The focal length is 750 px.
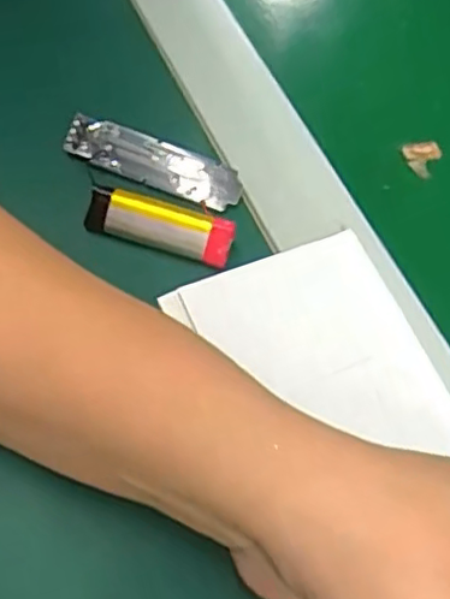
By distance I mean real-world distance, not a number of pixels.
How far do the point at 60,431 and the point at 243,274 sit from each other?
0.336ft

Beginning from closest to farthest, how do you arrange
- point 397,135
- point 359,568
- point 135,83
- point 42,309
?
point 359,568 → point 42,309 → point 135,83 → point 397,135

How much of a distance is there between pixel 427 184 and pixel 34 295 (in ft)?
3.565

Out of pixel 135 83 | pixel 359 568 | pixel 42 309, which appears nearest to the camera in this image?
pixel 359 568

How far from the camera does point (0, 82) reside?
0.458m

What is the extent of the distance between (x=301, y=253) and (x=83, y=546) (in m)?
0.128

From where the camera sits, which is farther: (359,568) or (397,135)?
(397,135)

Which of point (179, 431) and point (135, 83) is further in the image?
point (135, 83)

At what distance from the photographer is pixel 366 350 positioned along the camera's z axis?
0.267 metres

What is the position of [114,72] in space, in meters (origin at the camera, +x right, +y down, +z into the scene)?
(-0.073, -0.151, 0.486)

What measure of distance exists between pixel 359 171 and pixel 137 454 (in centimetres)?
111.0

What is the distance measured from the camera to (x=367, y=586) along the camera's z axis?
6.71 inches

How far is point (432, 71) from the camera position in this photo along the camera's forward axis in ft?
3.609

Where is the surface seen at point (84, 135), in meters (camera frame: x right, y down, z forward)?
(-0.055, -0.064, 0.288)

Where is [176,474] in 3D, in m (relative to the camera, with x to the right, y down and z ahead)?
(-0.012, 0.043, 0.186)

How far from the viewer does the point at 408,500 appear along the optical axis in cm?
17.6

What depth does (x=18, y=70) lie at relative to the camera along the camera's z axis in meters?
0.456

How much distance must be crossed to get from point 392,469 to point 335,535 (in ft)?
0.074

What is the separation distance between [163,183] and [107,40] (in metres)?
0.214

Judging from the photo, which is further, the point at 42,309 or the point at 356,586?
the point at 42,309

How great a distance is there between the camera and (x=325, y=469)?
0.182 m

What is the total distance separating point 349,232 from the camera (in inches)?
11.44

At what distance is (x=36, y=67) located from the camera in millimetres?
460
